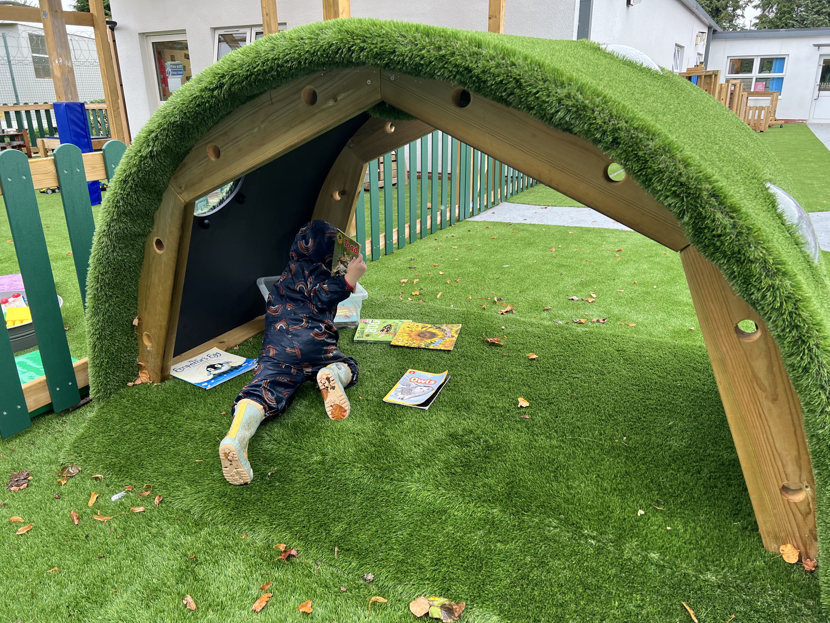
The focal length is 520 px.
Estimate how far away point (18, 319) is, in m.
3.311
